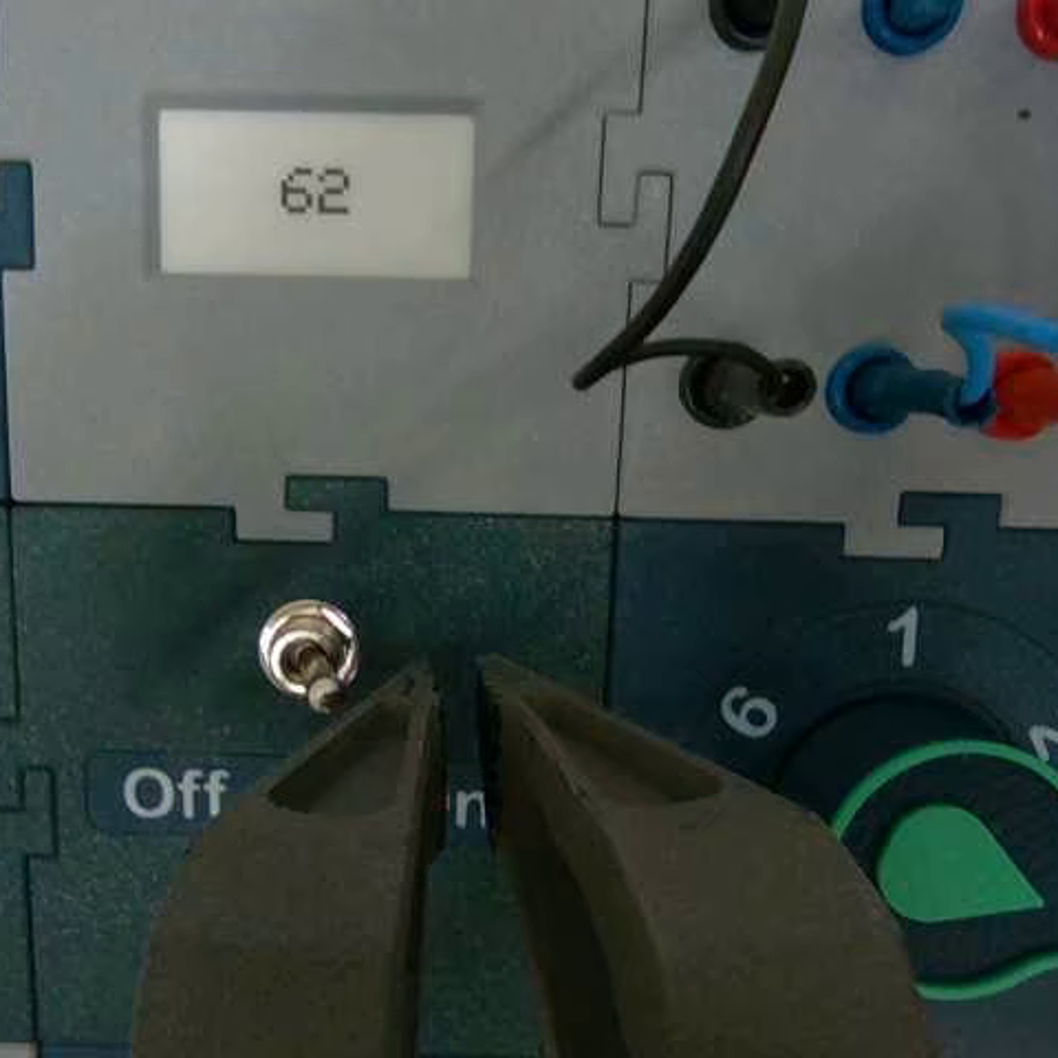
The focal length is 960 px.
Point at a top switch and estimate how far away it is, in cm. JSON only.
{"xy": [303, 655], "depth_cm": 15.9}
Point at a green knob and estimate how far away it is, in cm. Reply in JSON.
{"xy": [984, 871], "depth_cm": 14.1}
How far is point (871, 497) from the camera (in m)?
0.153
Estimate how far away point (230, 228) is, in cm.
14.9
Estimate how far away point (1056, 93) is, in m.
0.142
